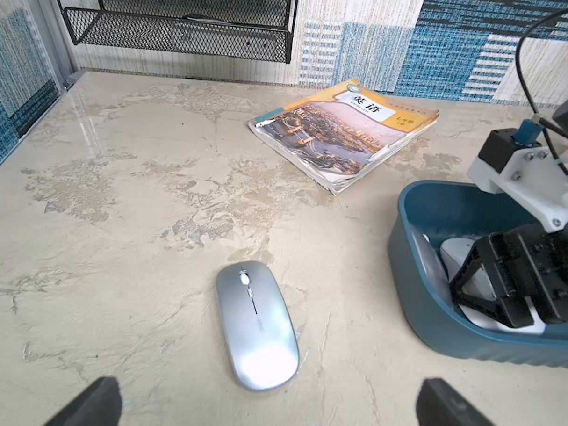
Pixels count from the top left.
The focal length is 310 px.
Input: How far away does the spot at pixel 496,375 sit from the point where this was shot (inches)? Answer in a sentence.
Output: The spot at pixel 496,375 has a depth from the camera of 10.7 inches.
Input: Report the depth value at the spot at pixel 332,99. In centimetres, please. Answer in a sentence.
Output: In camera coordinates, the spot at pixel 332,99 has a depth of 53.7 centimetres.
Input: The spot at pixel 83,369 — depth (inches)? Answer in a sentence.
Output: From the viewpoint of this photo, the spot at pixel 83,369 is 9.4 inches away.
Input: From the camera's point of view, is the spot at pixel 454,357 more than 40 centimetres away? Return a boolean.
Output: false
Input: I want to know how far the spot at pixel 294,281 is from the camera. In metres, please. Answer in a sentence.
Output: The camera is separated from the spot at pixel 294,281 by 0.310 metres.
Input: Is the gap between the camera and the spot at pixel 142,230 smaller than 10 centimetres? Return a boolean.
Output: false
